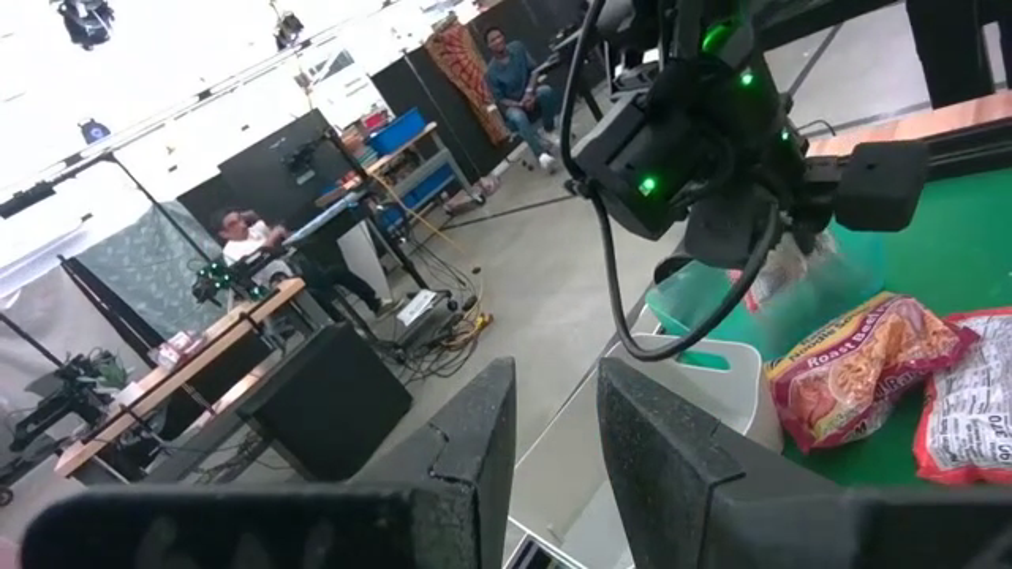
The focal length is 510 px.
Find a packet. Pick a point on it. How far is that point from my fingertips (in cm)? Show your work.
Where the fingertips would meet: pixel (558, 378), depth ≈ 11.0 cm
Packet: pixel (845, 373), depth ≈ 34.8 cm
Forward = object depth − fingertip depth = 34.8 − 11.0 = 23.8 cm
Right of the fingertips ≈ 21.9 cm
Down from the fingertips ≈ 3.9 cm
Distance = √(forward² + right² + down²) = √(23.8² + 21.9² + 3.9²) = 32.6 cm
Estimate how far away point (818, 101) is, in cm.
287.9
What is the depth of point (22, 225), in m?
3.606
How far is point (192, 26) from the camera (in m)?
4.250
